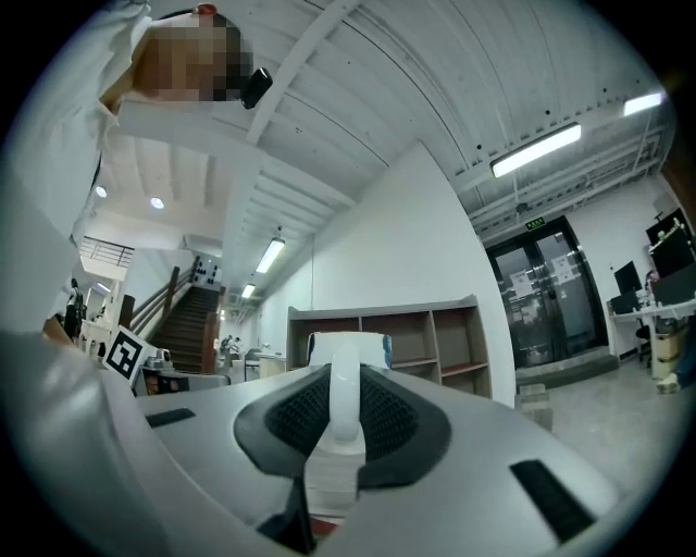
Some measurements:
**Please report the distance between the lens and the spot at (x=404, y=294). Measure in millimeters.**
1159 mm

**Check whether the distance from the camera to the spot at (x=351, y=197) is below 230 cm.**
yes

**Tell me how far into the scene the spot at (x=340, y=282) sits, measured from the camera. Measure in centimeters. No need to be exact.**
179 cm

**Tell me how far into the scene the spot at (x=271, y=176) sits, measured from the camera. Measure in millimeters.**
1595 mm

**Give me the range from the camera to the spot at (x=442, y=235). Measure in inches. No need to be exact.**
40 in

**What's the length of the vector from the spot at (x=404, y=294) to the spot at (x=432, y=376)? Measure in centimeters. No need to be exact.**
64 cm

